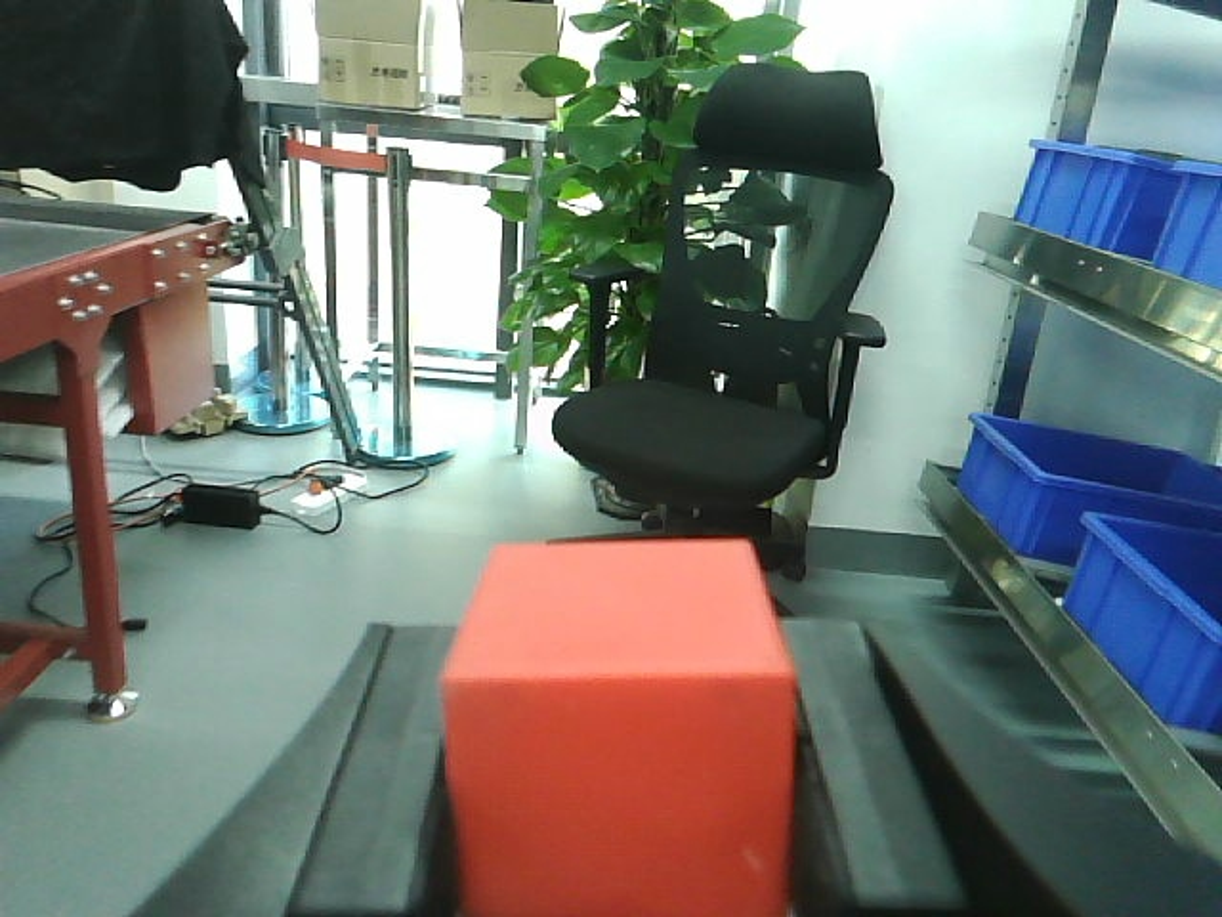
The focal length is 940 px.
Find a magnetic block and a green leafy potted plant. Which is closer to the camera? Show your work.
Magnetic block: at (621, 686), depth ≈ 7.8 cm
Green leafy potted plant: at (625, 119), depth ≈ 240.3 cm
Compare the depths: 7.8 < 240.3
Closer to the camera: magnetic block
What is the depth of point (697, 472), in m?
1.683
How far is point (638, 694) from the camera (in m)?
0.078
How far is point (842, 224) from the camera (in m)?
2.000
